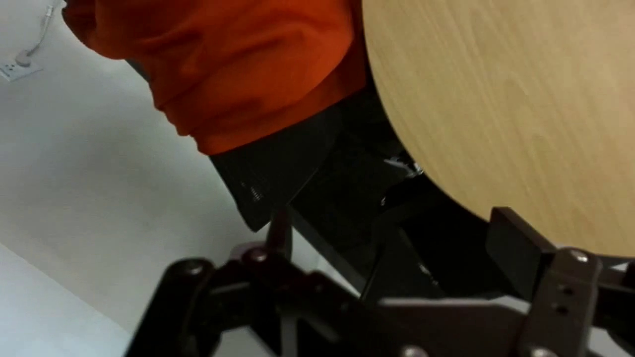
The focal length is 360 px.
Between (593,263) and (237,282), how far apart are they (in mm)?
110

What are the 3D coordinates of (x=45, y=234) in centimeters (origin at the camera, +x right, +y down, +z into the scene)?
(-70.9, 14.0, 93.8)

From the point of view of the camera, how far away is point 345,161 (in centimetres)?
152.8

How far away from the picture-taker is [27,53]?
3.678 feet

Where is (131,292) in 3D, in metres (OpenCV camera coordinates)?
(-0.536, 0.318, 1.031)

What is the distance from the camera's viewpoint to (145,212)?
1.177 m

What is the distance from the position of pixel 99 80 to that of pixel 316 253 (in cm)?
114.7

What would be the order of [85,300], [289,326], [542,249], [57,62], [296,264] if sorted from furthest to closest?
[296,264] → [57,62] → [85,300] → [542,249] → [289,326]

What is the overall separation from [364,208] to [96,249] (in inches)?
41.48

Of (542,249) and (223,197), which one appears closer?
(542,249)

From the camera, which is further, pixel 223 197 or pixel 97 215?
pixel 223 197

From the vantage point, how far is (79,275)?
95.4cm

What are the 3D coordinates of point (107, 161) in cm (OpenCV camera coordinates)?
(-67.8, -5.8, 116.0)

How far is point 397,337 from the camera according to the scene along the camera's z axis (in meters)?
0.073

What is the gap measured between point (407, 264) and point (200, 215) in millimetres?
750

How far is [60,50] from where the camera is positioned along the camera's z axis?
1213 millimetres

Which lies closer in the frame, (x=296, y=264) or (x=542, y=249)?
(x=542, y=249)

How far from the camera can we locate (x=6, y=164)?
944 mm

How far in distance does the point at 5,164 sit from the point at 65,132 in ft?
0.644

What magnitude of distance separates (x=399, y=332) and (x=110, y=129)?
4.487 feet

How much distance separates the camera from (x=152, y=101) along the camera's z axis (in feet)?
4.643

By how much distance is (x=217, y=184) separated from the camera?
1.476 meters

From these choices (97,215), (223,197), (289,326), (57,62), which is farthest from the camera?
(223,197)
